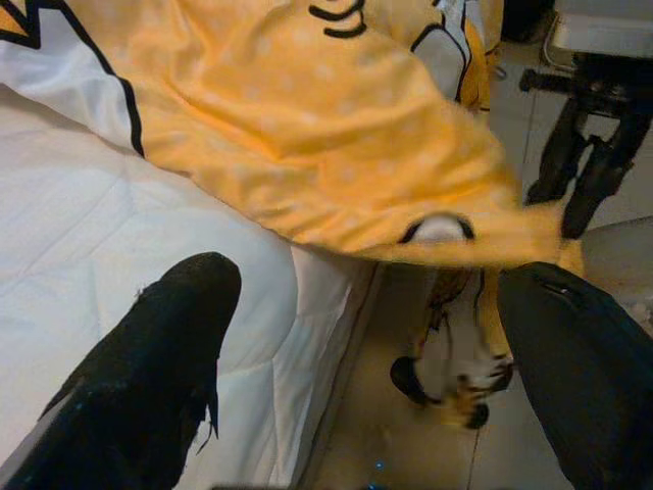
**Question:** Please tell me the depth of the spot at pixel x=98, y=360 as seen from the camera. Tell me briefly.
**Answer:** 61 mm.

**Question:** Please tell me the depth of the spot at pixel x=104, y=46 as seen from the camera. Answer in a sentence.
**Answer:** The spot at pixel x=104, y=46 sits about 268 mm away.

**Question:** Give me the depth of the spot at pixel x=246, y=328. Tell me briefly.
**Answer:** Around 254 mm.

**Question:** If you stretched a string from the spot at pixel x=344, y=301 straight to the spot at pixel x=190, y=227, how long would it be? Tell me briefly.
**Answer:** Roughly 144 mm.

